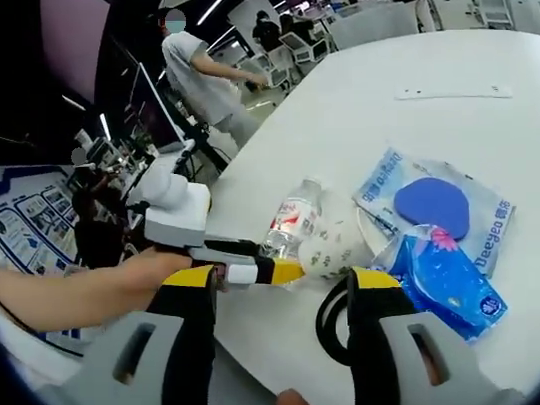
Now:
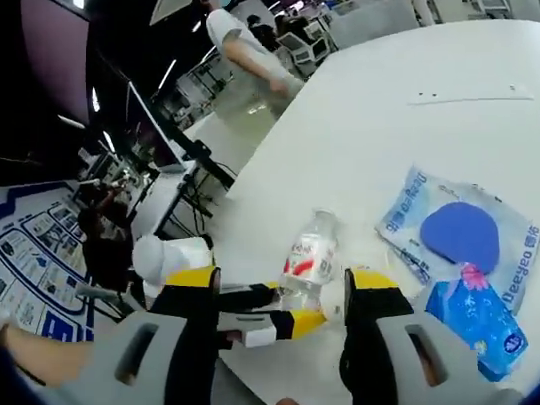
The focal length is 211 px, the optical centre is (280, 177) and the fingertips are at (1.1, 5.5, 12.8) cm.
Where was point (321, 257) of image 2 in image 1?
[304, 216]
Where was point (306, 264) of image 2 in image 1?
[290, 220]
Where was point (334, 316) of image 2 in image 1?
[311, 268]
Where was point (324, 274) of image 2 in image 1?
[306, 231]
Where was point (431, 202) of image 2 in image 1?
[405, 177]
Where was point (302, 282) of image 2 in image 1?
[286, 236]
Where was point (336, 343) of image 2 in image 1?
[314, 299]
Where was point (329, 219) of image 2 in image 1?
[315, 188]
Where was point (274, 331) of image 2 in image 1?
[255, 270]
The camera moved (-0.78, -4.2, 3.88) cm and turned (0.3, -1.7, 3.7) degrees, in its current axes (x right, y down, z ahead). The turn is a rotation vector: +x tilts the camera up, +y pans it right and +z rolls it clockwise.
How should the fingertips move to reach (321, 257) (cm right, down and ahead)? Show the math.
Same point in image 1: (304, 216)
Lens distortion: too large to triangulate
Depth ≈ 22.7 cm
Right of the camera ≈ 4.7 cm
Down from the camera ≈ 9.2 cm
Offset = (right, down, depth) - fingertips = (4.7, 9.2, 22.7) - (1.1, 5.5, 12.8) = (3.6, 3.7, 9.9) cm
If I closed now, would that point be between the fingertips? no
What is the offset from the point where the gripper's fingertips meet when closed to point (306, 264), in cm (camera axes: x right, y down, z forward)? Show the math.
Same point in image 1: (290, 220)
Lens distortion: too large to triangulate
Depth ≈ 22.8 cm
Right of the camera ≈ 3.0 cm
Down from the camera ≈ 10.1 cm
Offset = (right, down, depth) - fingertips = (3.0, 10.1, 22.8) - (1.1, 5.5, 12.8) = (1.9, 4.6, 10.0) cm
If I closed now, would that point be between the fingertips? no
